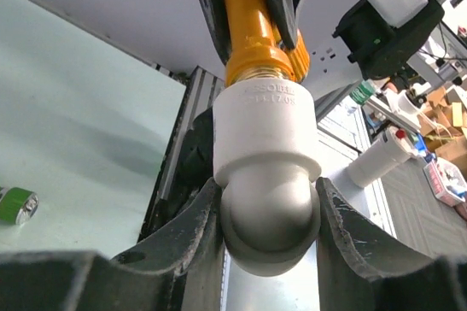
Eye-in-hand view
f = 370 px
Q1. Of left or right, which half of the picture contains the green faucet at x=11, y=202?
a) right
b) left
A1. b

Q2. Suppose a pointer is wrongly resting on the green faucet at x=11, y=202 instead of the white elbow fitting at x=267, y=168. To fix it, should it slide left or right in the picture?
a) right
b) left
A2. a

